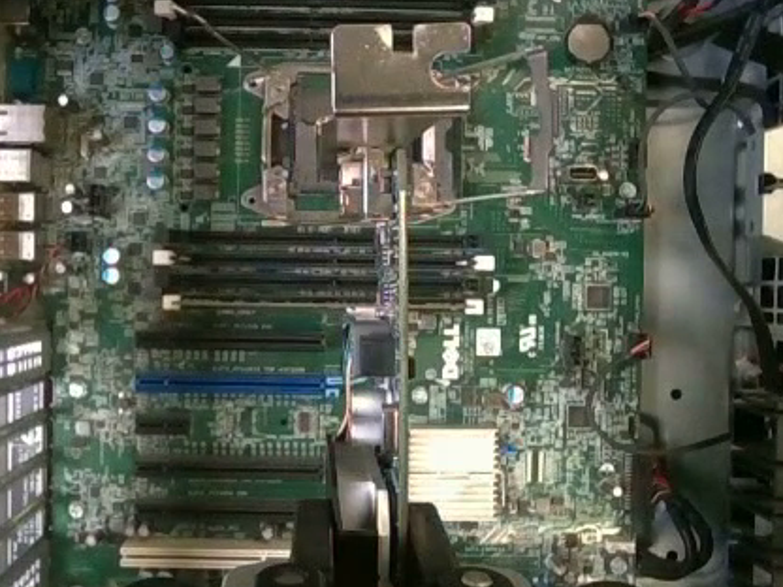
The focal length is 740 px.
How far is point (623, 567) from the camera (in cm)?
35.5
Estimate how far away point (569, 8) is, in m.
0.352
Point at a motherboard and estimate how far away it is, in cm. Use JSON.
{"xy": [213, 226], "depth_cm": 35.4}
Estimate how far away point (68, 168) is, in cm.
35.4
